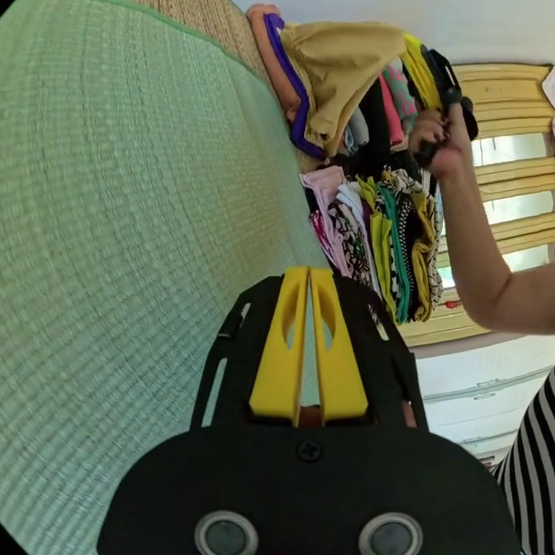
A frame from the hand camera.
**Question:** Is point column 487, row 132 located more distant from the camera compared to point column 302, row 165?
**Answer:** Yes.

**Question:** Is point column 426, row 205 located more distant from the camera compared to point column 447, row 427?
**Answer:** No.

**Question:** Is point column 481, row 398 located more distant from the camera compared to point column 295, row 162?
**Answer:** Yes.

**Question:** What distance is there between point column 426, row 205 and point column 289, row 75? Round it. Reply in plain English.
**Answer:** ~0.53 m

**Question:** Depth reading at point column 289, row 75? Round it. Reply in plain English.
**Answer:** Looks like 0.48 m.

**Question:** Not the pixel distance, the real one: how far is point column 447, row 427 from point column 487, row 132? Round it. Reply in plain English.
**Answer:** About 3.68 m.

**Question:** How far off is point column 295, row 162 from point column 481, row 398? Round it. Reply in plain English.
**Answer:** Looks like 3.51 m.

